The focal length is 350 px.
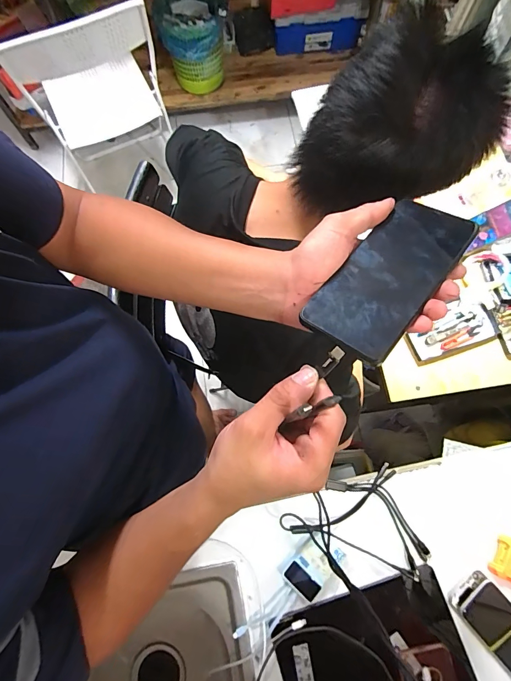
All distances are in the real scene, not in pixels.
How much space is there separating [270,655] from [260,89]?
2.00 metres

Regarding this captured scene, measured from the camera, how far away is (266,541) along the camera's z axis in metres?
0.60

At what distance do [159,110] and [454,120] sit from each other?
1.30 m

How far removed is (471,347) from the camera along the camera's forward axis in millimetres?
769

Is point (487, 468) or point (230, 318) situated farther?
point (487, 468)

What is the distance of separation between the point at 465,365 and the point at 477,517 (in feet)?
1.01

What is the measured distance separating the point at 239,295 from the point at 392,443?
1053 millimetres

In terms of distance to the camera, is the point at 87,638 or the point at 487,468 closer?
the point at 87,638

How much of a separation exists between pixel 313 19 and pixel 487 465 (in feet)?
6.25

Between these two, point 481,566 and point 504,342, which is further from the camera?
point 504,342

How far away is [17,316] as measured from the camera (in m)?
0.26

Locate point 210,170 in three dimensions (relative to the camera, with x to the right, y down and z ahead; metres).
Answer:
(-0.069, -0.257, 0.534)

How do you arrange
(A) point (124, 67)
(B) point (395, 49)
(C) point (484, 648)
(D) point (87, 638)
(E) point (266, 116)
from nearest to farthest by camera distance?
(D) point (87, 638) → (B) point (395, 49) → (C) point (484, 648) → (A) point (124, 67) → (E) point (266, 116)

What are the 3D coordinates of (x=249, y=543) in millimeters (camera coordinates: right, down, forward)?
(-11, 345, 597)

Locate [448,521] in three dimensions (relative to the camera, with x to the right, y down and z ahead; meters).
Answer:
(0.330, 0.309, 0.602)

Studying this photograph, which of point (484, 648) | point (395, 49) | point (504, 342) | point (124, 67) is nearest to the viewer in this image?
point (395, 49)

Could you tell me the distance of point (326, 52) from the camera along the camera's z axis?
5.635ft

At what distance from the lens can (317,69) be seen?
1704 millimetres

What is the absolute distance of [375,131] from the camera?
0.37 m

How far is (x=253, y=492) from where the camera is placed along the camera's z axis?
10.06 inches

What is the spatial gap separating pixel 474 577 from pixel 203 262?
0.66m

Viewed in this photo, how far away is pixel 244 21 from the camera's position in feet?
5.47

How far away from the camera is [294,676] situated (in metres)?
0.54
